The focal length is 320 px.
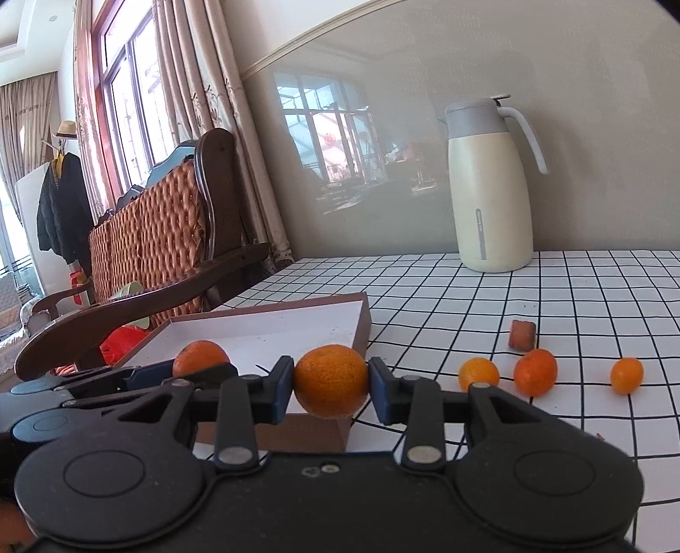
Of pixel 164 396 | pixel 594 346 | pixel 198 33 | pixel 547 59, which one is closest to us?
pixel 164 396

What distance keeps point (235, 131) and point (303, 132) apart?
0.20 meters

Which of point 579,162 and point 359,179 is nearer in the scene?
point 579,162

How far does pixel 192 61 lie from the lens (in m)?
0.72

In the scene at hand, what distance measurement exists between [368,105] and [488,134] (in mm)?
302

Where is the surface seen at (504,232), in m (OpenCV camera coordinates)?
(0.247, -0.068, 0.434)

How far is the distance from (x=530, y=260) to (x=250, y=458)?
0.53m

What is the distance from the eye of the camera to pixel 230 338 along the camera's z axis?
456 millimetres

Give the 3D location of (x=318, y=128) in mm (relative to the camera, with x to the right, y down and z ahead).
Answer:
(-50, -349, 698)

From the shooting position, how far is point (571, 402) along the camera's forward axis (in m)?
0.19

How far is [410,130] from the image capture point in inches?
23.05

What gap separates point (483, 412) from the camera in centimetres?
7.1

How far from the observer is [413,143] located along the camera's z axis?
0.59 m

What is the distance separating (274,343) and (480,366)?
0.27 m

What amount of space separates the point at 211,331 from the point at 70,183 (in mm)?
2230

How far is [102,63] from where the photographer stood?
55.23 inches

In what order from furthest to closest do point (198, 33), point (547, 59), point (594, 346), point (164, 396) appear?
1. point (198, 33)
2. point (547, 59)
3. point (594, 346)
4. point (164, 396)

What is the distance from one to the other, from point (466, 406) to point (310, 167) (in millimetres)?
743

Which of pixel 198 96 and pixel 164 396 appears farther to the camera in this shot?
pixel 198 96

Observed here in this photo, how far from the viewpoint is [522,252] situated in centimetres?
44.5

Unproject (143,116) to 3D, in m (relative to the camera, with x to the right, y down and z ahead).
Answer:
(-1.018, -0.851, 1.303)

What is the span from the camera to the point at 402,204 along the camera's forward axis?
659 millimetres
